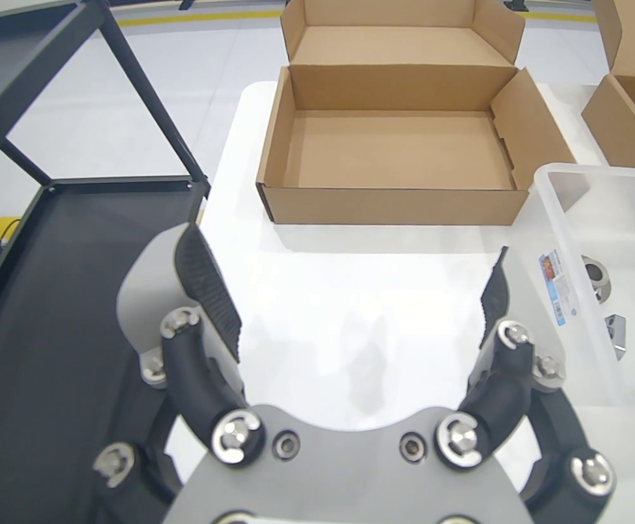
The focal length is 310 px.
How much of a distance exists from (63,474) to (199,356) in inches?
20.55

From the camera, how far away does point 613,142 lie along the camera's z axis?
13.46 inches

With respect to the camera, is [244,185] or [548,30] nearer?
[244,185]

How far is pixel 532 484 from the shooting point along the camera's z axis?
0.070m

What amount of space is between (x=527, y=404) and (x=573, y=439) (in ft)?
0.048

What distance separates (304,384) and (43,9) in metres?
0.532

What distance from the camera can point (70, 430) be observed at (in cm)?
44.0

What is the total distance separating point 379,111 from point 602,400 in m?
0.398

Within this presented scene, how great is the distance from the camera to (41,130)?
3.835ft

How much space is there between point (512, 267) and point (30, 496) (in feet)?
2.049

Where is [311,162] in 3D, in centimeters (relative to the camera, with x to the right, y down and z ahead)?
(-0.8, -12.6, 38.0)

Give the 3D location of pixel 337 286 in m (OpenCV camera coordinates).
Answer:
(0.020, 0.024, 0.304)

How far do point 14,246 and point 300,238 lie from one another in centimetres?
62.5

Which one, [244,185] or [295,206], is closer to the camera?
[295,206]

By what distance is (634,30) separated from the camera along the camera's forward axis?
340 millimetres

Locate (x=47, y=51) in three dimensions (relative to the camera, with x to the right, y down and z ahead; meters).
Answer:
(-0.273, -0.209, 0.280)

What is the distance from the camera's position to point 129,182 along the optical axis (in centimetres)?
62.5

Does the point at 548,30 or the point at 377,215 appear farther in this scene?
the point at 548,30

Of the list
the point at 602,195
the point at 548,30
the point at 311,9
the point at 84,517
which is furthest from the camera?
the point at 548,30

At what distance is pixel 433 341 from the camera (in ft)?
0.904

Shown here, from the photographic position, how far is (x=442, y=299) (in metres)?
0.291

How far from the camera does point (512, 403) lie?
0.069 meters

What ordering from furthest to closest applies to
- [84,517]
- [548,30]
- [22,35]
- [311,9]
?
[548,30]
[311,9]
[84,517]
[22,35]
